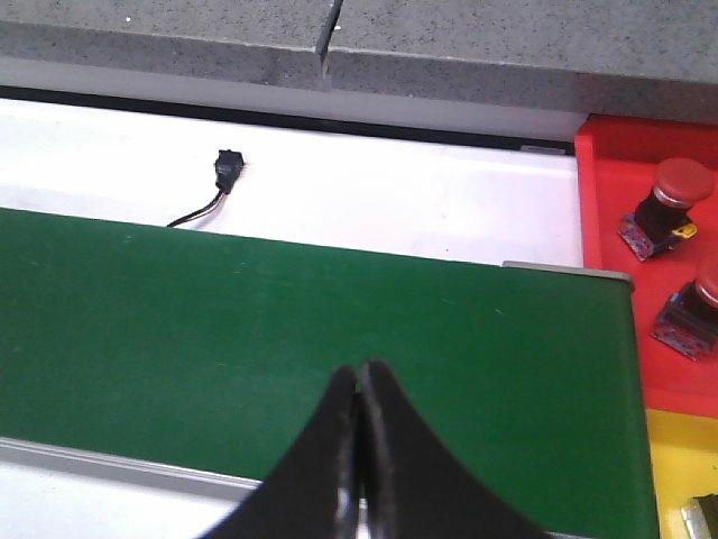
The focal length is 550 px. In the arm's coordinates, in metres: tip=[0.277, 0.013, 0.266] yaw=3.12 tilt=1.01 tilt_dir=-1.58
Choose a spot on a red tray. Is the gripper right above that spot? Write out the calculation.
Red tray: at (619, 151)
Where the gripper would land: below the image
Gap right in the image ~ 0.213 m
Gap up in the image ~ 0.309 m
Image right, in the arm's axes = (cos(yaw), sin(yaw)) = (cos(3.12), sin(3.12)) = (-1.000, 0.022)
Image up, in the arm's axes = (-sin(yaw), cos(yaw)) = (-0.022, -1.000)
Move = gap right * image right + gap up * image up = 0.213 * (-1.000, 0.022) + 0.309 * (-0.022, -1.000) = (-0.220, -0.304) m
Goal = tip + move = (0.277, 0.013) + (-0.220, -0.304) = (0.057, -0.291) m
Distance to move = sqrt((-0.220)**2 + (-0.304)**2) = 0.375 m
Lined up (within 0.02 m)? 0.375 >= 0.02, so no
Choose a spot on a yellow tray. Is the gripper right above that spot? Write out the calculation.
Yellow tray: at (684, 440)
Where the gripper would land: below the image
Gap right in the image ~ 0.190 m
Gap up in the image ~ 0.070 m
Image right, in the arm's axes = (cos(yaw), sin(yaw)) = (cos(3.12), sin(3.12)) = (-1.000, 0.022)
Image up, in the arm's axes = (-sin(yaw), cos(yaw)) = (-0.022, -1.000)
Move = gap right * image right + gap up * image up = 0.190 * (-1.000, 0.022) + 0.070 * (-0.022, -1.000) = (-0.192, -0.066) m
Goal = tip + move = (0.277, 0.013) + (-0.192, -0.066) = (0.085, -0.053) m
Distance to move = sqrt((-0.192)**2 + (-0.066)**2) = 0.203 m
Lined up (within 0.02 m)? 0.203 >= 0.02, so no
